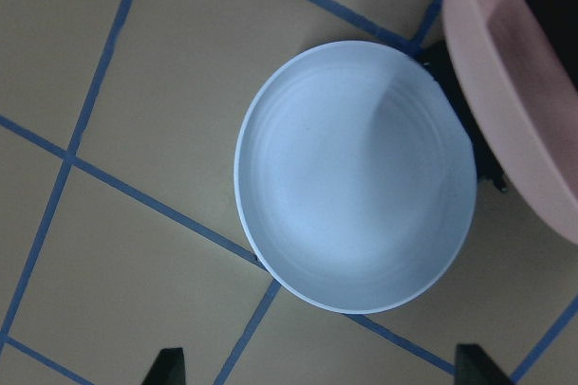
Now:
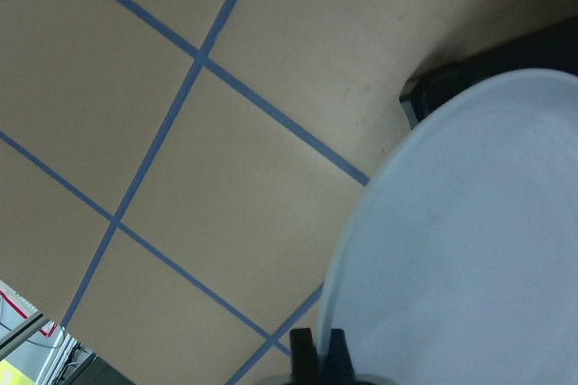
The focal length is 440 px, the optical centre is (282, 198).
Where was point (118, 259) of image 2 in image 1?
[9, 377]
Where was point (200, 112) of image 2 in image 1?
[75, 209]
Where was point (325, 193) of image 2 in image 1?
[206, 269]
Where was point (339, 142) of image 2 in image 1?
[210, 218]
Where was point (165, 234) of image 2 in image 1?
[56, 340]
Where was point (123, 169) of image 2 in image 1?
[5, 278]
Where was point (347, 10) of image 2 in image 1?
[193, 101]
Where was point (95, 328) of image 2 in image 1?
out of view
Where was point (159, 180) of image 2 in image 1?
[43, 284]
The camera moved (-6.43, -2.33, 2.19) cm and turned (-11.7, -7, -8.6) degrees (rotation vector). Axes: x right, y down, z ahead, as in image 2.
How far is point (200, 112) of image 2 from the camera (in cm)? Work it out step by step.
Match in image 1: (75, 209)
Lens distortion: small
Without the rotation = (75, 209) rotated by (11.7, 7, 8.6) degrees = (141, 94)
Parallax in x = 141 − 200 = -59 px
Pixels from centre = 141 − 282 = -141 px
Depth = (focal length × move right − pixels from centre × move ahead) ÷ parallax = (440 × (-6.43) − (-141) × 2.19) ÷ (-59) = (-2829.2 − (-308.79)) ÷ (-59) = -2520.41 ÷ (-59) = 42.7 cm
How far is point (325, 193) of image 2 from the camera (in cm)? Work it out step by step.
Match in image 1: (206, 269)
Lens distortion: small
Without the rotation = (206, 269) rotated by (11.7, 7, 8.6) degrees = (258, 171)
Parallax in x = 258 − 325 = -67 px
Pixels from centre = 258 − 282 = -24 px
Depth = (focal length × move right − pixels from centre × move ahead) ÷ parallax = (440 × (-6.43) − (-24) × 2.19) ÷ (-67) = (-2829.2 − (-52.56)) ÷ (-67) = -2776.64 ÷ (-67) = 41.4 cm
